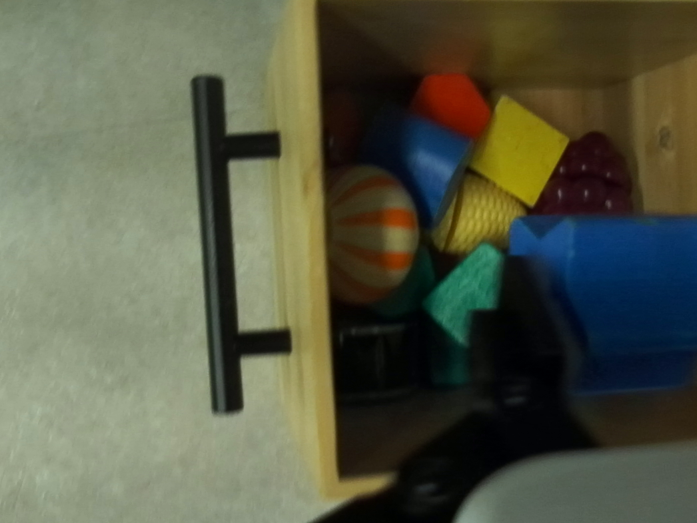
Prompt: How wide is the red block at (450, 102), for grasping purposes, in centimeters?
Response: 3.3

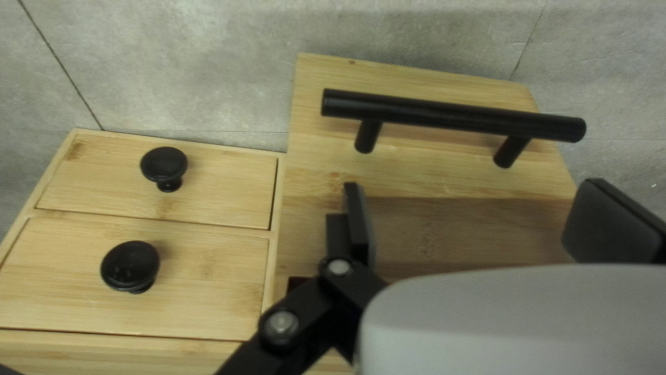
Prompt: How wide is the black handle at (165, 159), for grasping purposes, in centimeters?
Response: 3.1

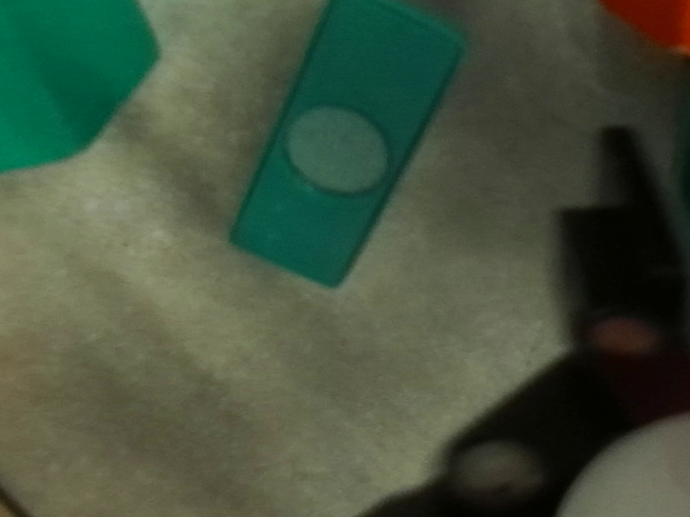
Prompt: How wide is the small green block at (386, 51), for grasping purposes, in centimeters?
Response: 1.9

